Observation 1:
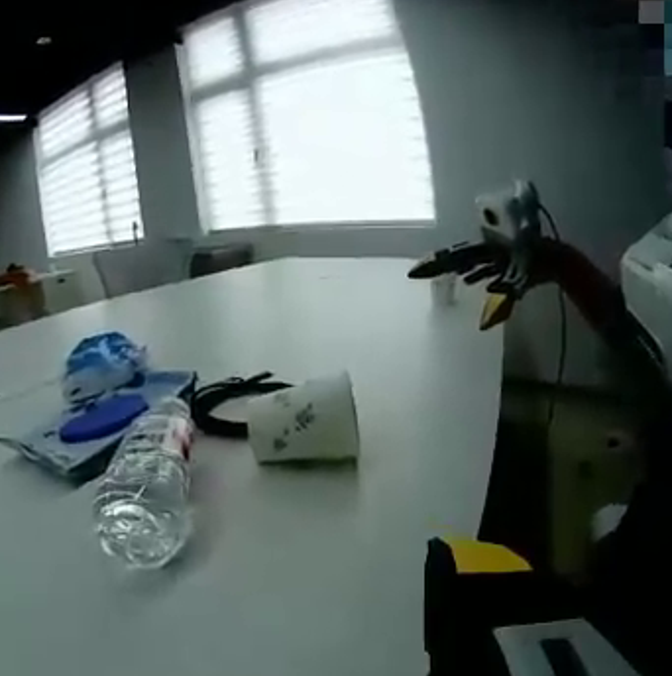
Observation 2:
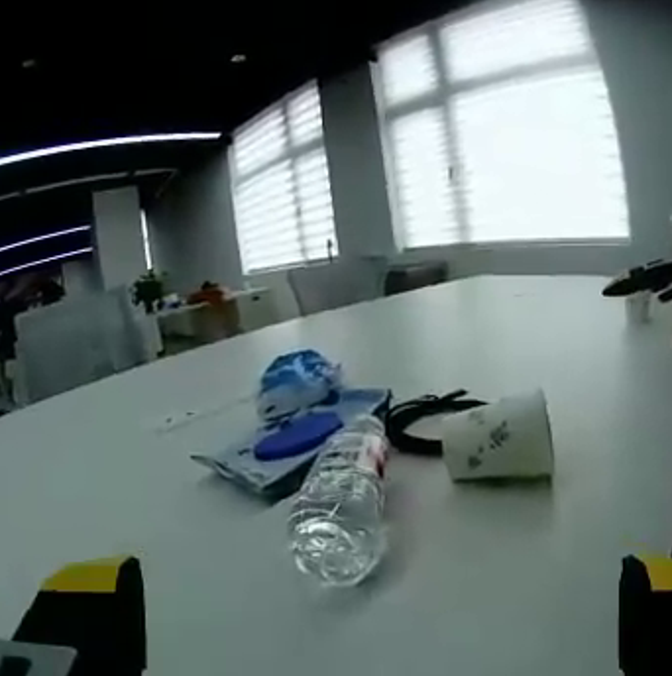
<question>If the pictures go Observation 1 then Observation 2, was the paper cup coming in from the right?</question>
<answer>No</answer>
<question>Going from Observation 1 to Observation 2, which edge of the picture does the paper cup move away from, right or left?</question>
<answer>Left</answer>
